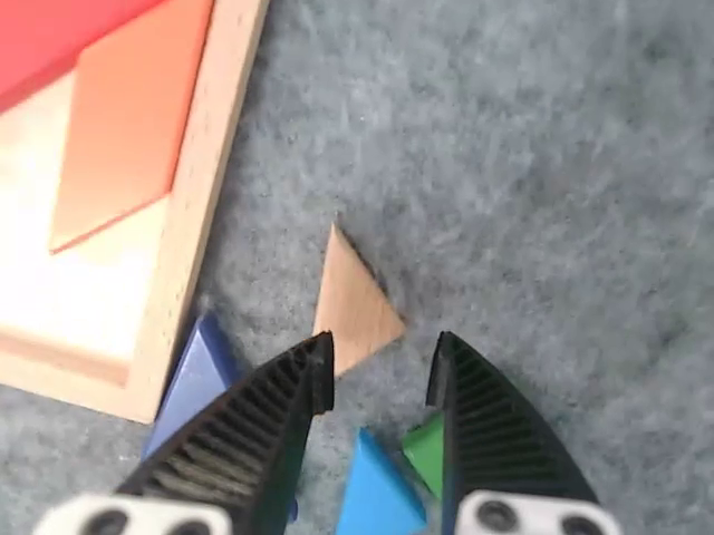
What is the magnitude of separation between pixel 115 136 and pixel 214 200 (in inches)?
1.01

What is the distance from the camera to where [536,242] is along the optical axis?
0.13 metres

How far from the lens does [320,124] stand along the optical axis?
0.410 ft

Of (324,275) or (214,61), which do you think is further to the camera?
(324,275)

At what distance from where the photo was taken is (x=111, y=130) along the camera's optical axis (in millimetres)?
116

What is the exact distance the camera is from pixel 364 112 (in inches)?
4.87

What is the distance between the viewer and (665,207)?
0.13 m

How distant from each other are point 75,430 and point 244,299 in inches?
2.56

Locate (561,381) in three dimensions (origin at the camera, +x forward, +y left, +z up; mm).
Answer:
(140, -58, -33)

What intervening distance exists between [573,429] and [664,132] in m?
0.08

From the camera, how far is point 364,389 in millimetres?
142

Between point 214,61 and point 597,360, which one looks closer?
point 214,61

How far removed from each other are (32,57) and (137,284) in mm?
57

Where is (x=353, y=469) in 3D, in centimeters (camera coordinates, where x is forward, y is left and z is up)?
(13.8, -0.1, -5.6)

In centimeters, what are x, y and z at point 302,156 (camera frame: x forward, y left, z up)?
(12.7, 1.2, 2.6)

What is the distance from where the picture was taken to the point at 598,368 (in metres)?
0.14

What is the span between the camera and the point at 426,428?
141mm

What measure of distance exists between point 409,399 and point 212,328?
5.8 cm

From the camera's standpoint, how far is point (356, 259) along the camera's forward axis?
0.433ft

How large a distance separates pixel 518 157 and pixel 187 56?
8.1cm
